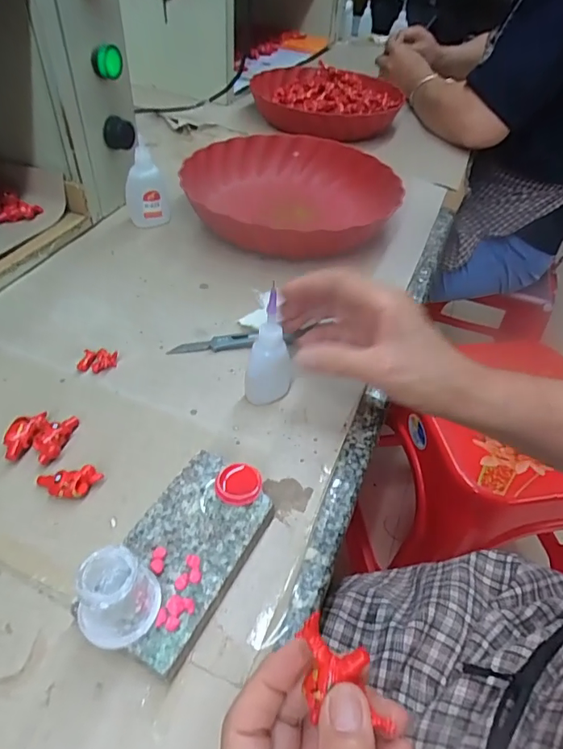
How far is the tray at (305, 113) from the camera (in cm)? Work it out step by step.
Endpoints: (249, 86), (399, 111)
Physical span ~ 24.2 cm
Apparent span = sqrt((399 - 249)**2 + (111 - 86)**2) = 152 px
Focal length ~ 470 px
Distance = focal length * physical span / apparent span = 470 * 24.2 / 152 = 74.8 cm
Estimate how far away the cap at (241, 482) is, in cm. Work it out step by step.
Endpoints: (214, 485), (262, 485)
Physical span ~ 2.9 cm
Apparent span = 262 - 214 = 48 px
Distance = focal length * physical span / apparent span = 470 * 2.9 / 48 = 28.4 cm
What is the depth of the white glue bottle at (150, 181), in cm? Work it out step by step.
Endpoints: (138, 135), (155, 226)
Physical span ~ 9.8 cm
Apparent span = sqrt((155 - 138)**2 + (226 - 135)**2) = 93 px
Distance = focal length * physical span / apparent span = 470 * 9.8 / 93 = 49.5 cm
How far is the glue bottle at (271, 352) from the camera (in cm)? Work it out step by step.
Endpoints: (271, 288), (271, 403)
Physical span ~ 8.1 cm
Apparent span = 403 - 288 = 115 px
Distance = focal length * physical span / apparent span = 470 * 8.1 / 115 = 33.1 cm
